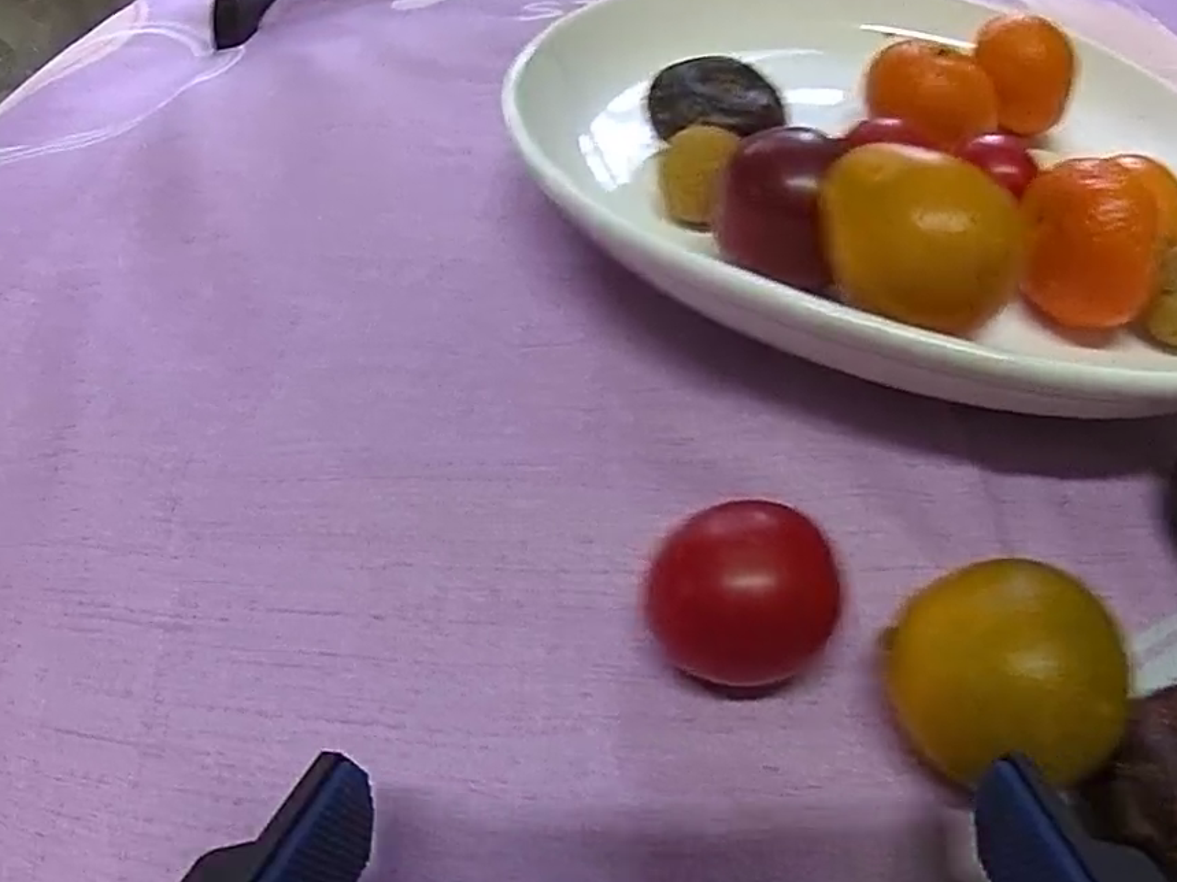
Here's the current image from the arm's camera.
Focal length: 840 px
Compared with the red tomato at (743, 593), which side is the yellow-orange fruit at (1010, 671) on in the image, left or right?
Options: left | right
right
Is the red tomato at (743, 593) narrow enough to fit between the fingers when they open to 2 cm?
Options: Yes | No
No
